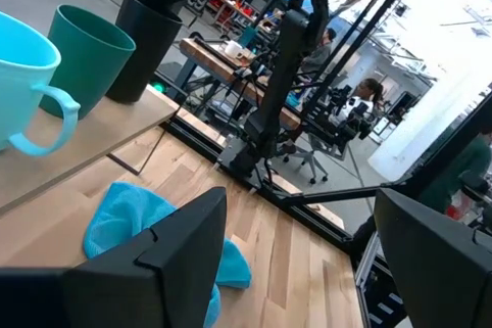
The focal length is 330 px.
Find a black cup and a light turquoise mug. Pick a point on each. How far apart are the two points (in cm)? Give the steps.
Black cup: pixel (150, 26), depth ≈ 41.0 cm
Light turquoise mug: pixel (21, 52), depth ≈ 27.1 cm
Offset across the image ≈ 9.0 cm
Depth offset = 41.0 − 27.1 = 13.9 cm
Total distance = √(offset across the image² + depth offset²) = √(9.0² + 13.9²) = 16.6 cm
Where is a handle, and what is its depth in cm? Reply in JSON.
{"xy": [68, 106], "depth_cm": 24.4}
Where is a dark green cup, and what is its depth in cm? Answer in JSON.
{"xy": [96, 47], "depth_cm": 31.7}
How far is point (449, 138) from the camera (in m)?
0.746
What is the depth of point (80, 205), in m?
0.463
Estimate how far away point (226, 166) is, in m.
0.806
